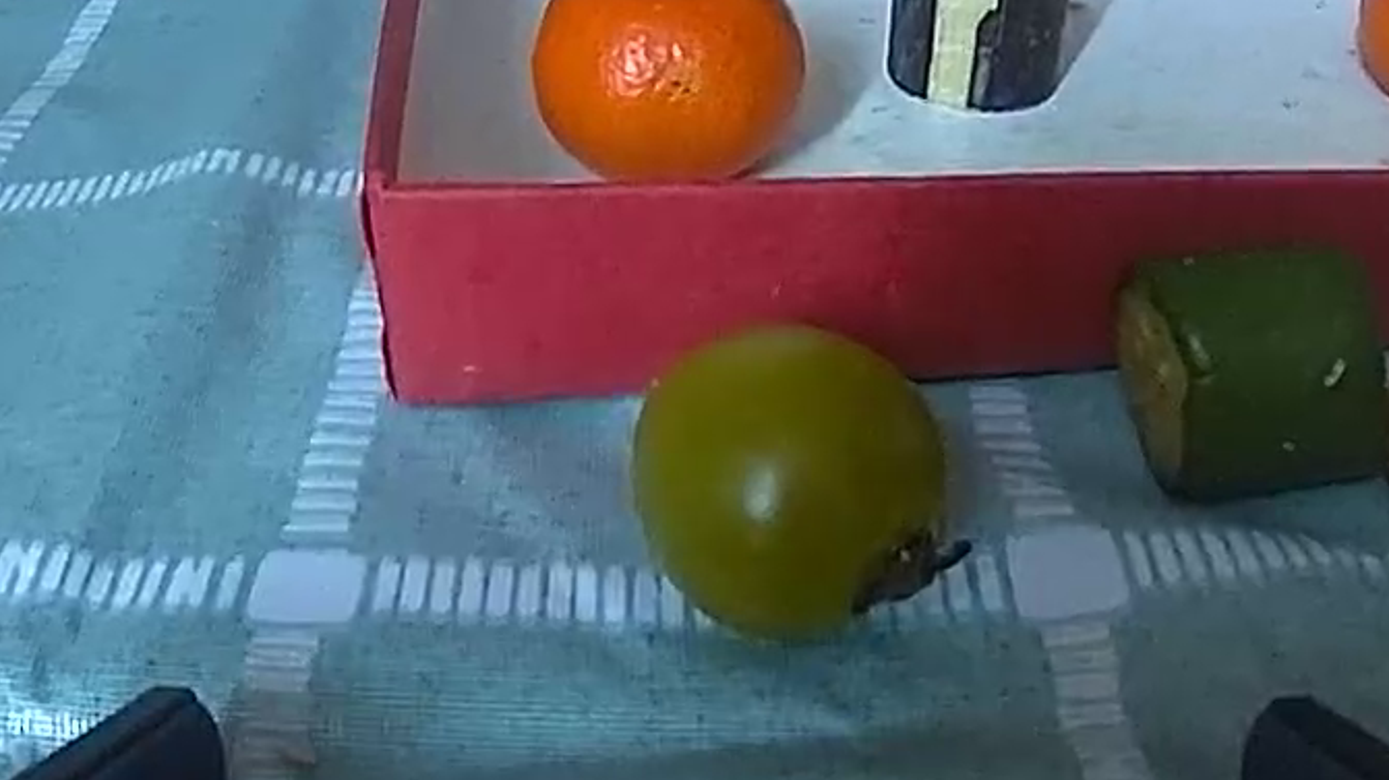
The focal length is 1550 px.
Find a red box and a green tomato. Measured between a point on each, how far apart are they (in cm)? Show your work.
Red box: pixel (957, 238), depth ≈ 19.8 cm
Green tomato: pixel (783, 462), depth ≈ 15.9 cm
Difference in the image plane ≈ 3.5 cm
Depth difference = 19.8 − 15.9 = 3.9 cm
Distance = √(difference in the image plane² + depth difference²) = √(3.5² + 3.9²) = 5.2 cm
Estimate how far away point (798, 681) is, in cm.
16.7
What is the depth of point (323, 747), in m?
0.157
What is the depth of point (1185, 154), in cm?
27.5
